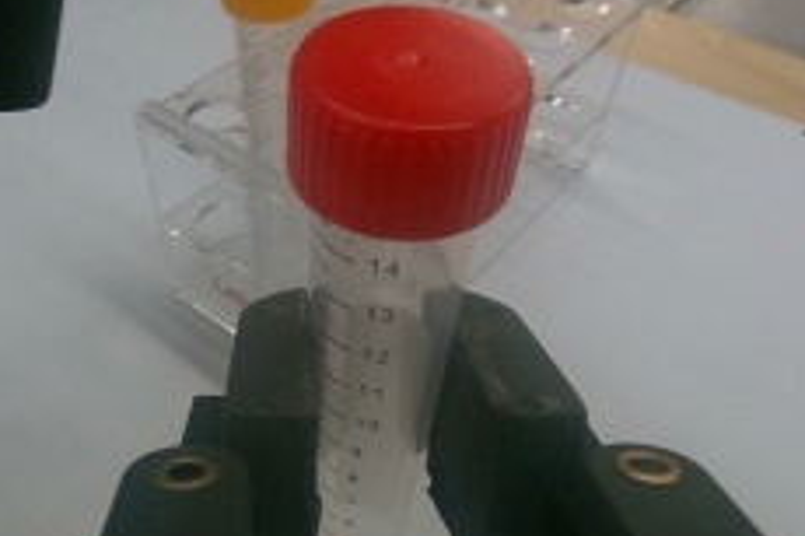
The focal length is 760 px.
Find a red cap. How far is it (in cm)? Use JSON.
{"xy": [414, 85], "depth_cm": 5.8}
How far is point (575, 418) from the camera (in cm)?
7.6
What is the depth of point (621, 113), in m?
0.334
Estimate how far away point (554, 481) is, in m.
0.078
